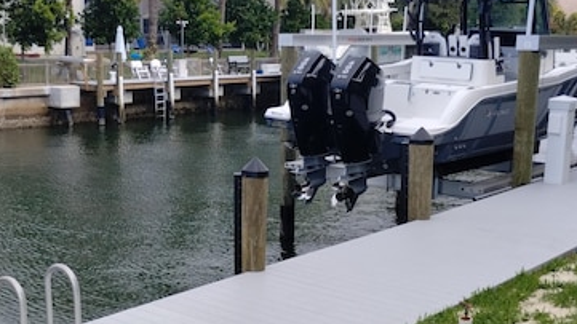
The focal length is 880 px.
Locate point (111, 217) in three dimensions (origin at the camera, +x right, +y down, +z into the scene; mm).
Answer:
(-3003, 944, 14698)

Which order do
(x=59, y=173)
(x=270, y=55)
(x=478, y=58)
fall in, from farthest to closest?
(x=270, y=55) > (x=59, y=173) > (x=478, y=58)

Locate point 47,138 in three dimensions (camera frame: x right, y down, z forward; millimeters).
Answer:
(-7201, -726, 25867)

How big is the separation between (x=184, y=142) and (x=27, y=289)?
15080 millimetres

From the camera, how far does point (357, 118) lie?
439 inches

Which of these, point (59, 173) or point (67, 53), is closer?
point (59, 173)

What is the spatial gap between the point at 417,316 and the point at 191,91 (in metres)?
28.0

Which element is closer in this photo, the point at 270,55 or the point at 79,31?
the point at 79,31

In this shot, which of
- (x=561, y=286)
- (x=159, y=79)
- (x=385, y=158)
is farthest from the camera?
(x=159, y=79)

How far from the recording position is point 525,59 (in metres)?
12.9

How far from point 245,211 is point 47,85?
22.4m

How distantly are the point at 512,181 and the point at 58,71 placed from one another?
20.1 metres

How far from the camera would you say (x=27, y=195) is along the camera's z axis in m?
16.8

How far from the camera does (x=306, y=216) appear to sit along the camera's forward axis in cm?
1434

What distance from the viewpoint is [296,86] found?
36.5 ft

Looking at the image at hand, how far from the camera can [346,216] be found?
14386mm

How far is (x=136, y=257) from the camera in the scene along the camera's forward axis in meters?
12.1

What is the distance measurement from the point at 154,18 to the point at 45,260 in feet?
87.7

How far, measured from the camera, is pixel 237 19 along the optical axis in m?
44.4

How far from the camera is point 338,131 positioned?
11254 millimetres

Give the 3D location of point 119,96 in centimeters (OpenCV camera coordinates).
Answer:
(-576, -224, 2972)

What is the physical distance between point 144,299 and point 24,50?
26.3m
